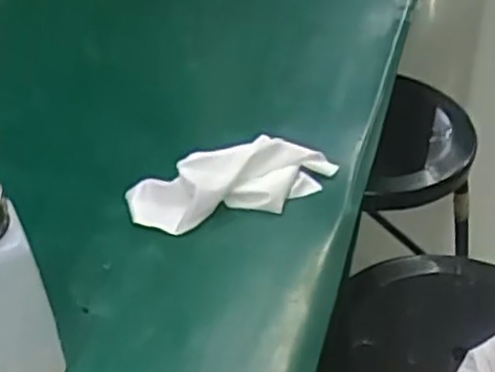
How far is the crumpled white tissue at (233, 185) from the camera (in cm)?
53.5
